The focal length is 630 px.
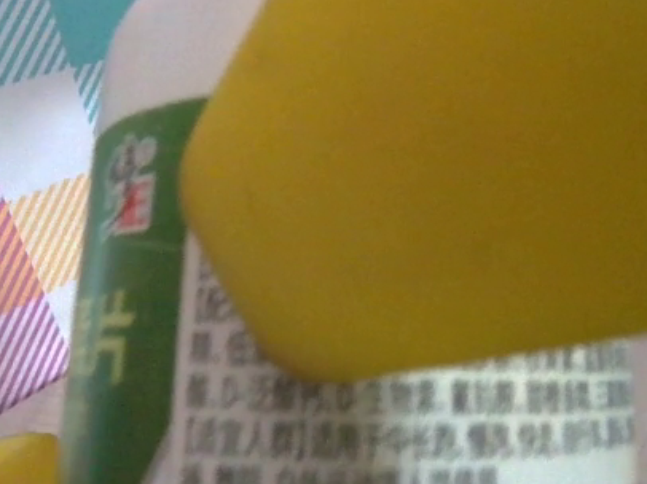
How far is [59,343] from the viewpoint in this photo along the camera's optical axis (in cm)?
58.2

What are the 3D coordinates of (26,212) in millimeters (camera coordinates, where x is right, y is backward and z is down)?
(-247, -540, -25)

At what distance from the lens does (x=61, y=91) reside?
0.541 meters

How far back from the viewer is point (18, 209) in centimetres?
53.5

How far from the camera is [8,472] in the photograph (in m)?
0.084

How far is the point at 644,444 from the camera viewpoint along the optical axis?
0.395m

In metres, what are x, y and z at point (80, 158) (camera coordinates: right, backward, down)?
(-0.211, -0.563, -0.074)

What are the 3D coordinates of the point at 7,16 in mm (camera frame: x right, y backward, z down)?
(-246, -502, -176)

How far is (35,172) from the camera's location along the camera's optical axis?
539 mm

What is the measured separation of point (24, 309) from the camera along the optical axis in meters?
0.555

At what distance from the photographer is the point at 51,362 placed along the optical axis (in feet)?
1.904

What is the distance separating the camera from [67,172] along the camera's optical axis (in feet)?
1.829
